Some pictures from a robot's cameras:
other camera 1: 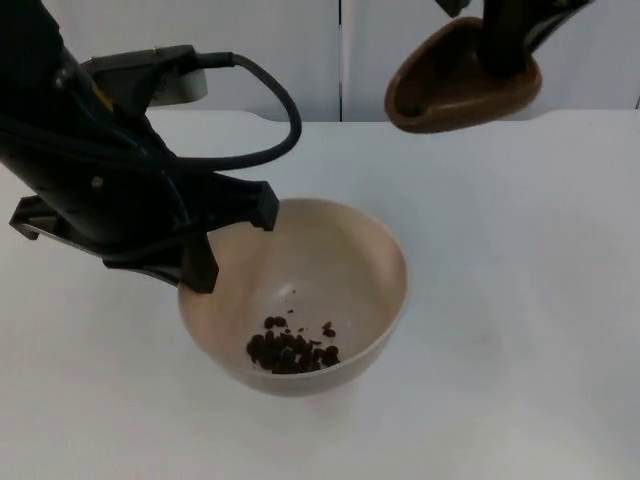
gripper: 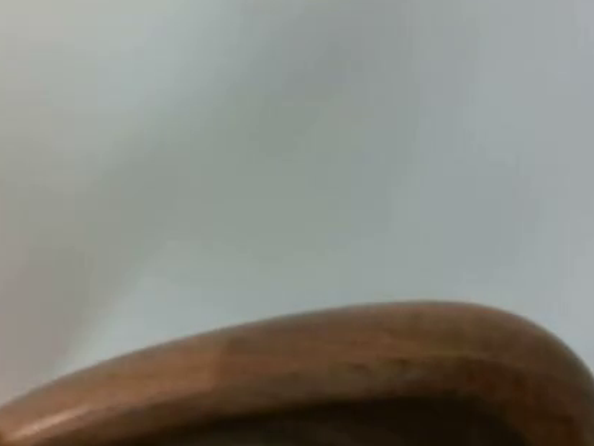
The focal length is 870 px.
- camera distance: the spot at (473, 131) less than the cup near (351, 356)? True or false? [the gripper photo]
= false
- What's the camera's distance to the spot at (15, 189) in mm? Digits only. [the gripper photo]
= 357
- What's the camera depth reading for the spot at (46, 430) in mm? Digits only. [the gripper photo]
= 110
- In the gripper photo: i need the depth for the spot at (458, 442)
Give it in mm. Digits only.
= 119
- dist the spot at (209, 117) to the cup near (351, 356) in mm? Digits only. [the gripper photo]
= 275
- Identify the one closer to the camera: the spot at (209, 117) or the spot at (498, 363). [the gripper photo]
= spot at (498, 363)
